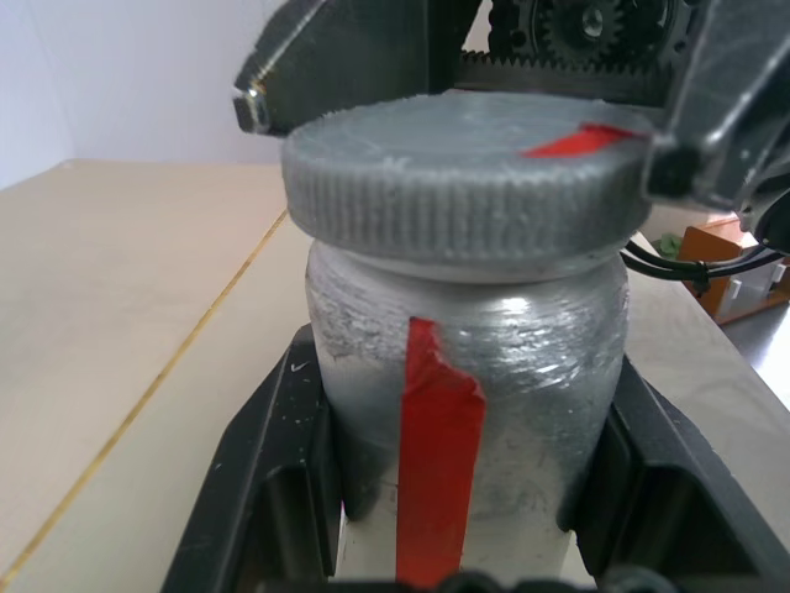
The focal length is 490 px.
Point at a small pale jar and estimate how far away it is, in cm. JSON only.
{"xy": [464, 409], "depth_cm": 5.6}
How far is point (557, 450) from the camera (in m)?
0.061
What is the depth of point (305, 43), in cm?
6.1
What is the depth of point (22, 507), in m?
0.220
